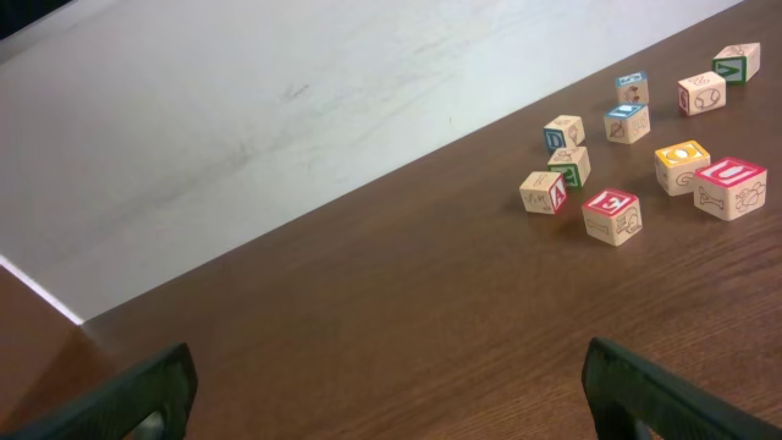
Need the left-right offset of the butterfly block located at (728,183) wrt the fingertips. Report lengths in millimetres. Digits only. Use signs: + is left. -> -238
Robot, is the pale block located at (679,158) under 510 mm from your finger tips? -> Yes.
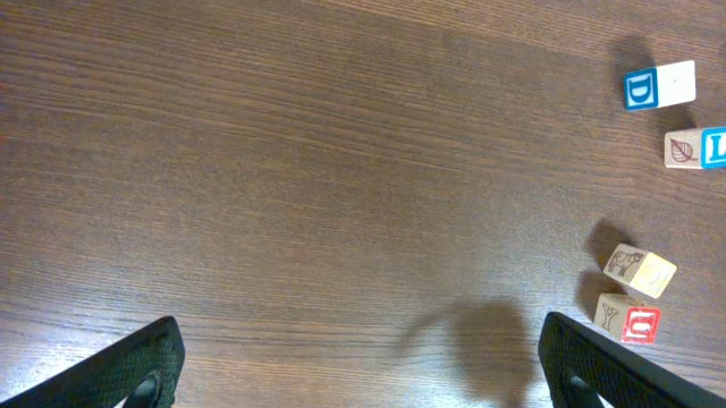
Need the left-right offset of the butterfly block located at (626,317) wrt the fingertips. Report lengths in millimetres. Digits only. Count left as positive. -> -214
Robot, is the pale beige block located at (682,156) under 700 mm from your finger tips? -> Yes.
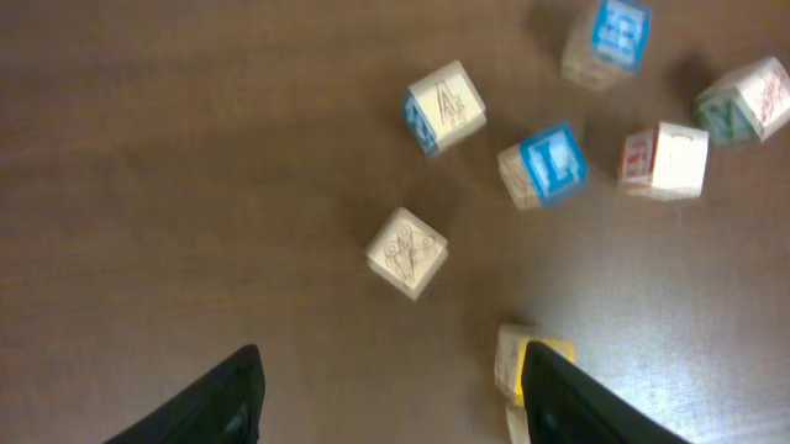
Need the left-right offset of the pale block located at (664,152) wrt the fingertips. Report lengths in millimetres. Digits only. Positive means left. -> -148
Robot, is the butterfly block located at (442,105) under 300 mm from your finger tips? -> Yes.
